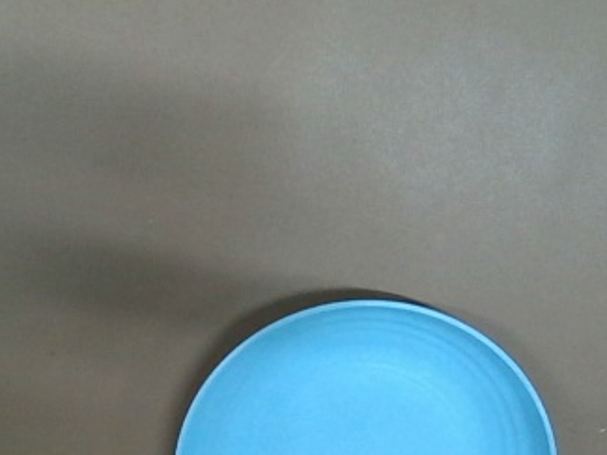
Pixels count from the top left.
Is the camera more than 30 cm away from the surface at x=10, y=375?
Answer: Yes
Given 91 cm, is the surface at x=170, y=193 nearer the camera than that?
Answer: Yes
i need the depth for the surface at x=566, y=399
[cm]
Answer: 38.2 cm
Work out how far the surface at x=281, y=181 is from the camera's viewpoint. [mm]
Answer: 367 mm
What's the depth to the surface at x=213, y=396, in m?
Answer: 0.361 m
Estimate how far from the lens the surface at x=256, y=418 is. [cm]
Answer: 37.6 cm
